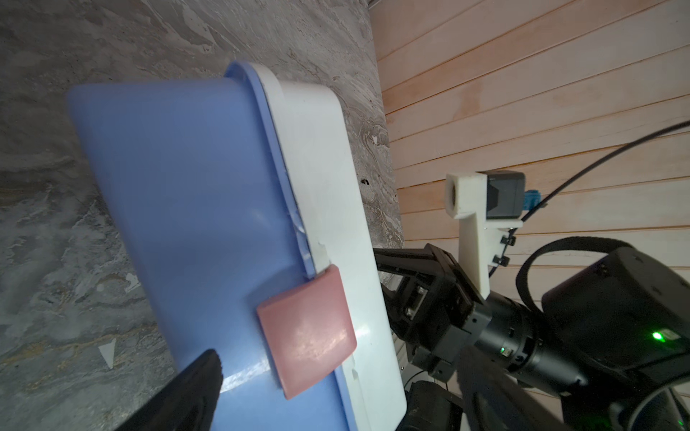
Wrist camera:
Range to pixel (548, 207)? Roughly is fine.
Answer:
50 centimeters
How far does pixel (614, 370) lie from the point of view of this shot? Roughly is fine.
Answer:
16 centimeters
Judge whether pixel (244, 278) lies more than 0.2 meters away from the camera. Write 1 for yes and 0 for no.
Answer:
0
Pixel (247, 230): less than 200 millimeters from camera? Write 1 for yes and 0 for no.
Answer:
1
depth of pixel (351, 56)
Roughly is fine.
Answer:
48 centimeters
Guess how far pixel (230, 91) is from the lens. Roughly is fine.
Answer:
11 centimeters
